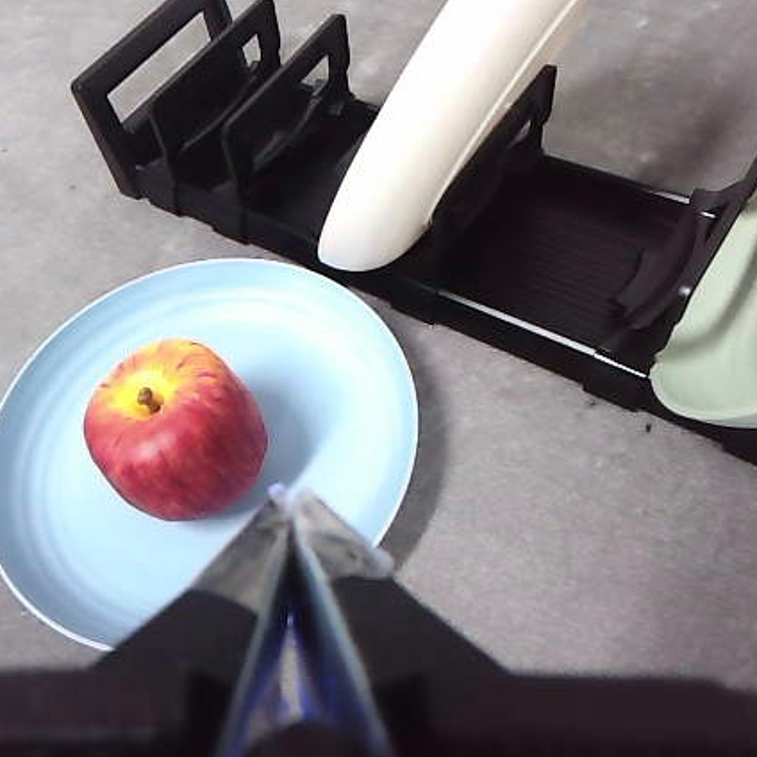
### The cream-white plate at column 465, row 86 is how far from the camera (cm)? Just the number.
26.0

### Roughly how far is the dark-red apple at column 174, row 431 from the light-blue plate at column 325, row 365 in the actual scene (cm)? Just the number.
10.7

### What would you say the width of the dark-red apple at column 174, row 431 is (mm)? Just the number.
66

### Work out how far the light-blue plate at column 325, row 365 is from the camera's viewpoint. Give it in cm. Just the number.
38.8

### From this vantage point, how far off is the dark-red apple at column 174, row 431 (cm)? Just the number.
30.3

